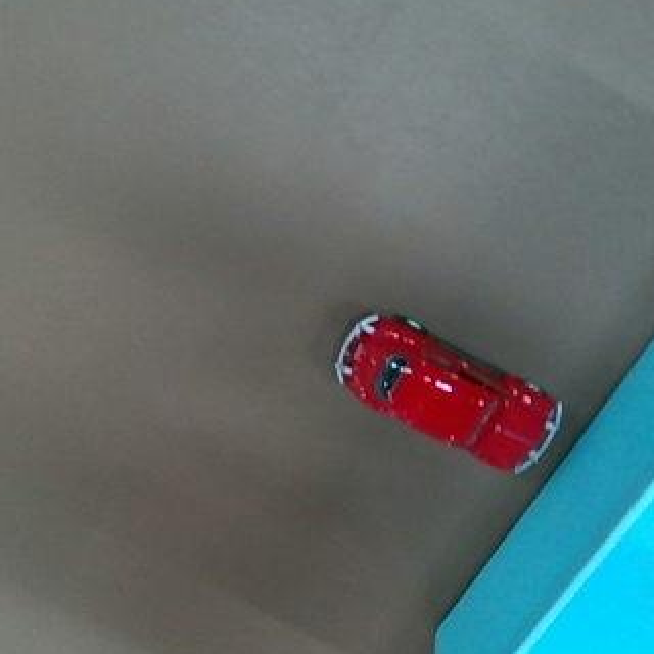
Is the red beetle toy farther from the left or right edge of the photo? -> left
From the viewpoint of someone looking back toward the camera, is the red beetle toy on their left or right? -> left
